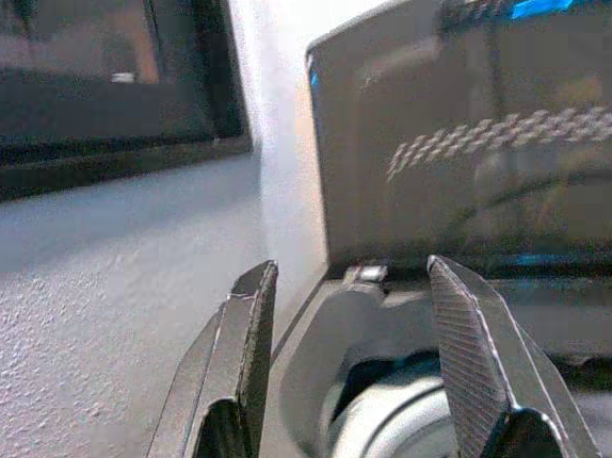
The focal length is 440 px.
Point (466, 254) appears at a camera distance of 44.2 centimetres.
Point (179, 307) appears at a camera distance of 51.9 centimetres.
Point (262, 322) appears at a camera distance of 8.6 centimetres.
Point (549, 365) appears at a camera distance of 7.3 centimetres.
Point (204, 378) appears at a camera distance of 7.2 centimetres.
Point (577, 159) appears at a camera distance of 38.9 centimetres.
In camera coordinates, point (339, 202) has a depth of 47.1 centimetres.
